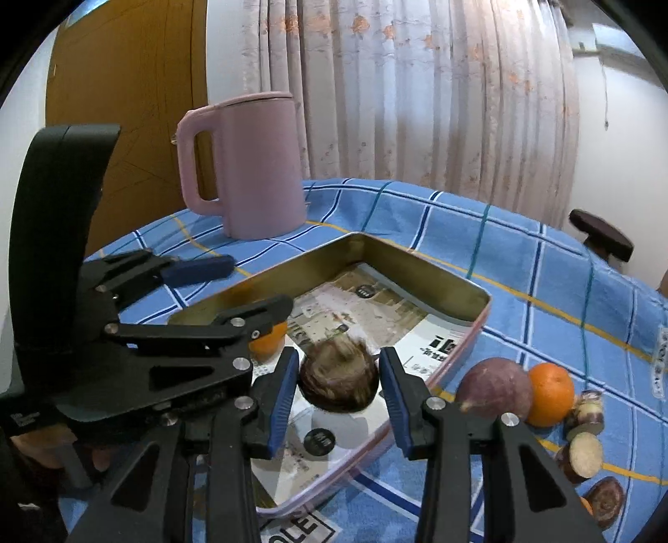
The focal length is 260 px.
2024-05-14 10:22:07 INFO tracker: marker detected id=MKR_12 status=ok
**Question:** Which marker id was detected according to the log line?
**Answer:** MKR_12

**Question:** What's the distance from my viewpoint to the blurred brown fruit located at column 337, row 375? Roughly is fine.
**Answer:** around 10 cm

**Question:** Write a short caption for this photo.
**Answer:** Gripper reaching over a tray on a checked tablecloth

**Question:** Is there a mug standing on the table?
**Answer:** Yes, a mug is standing on the table.

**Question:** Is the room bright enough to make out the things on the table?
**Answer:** Yes, the room is bright enough to see the things on the table clearly.

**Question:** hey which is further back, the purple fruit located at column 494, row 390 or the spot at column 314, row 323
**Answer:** the spot at column 314, row 323

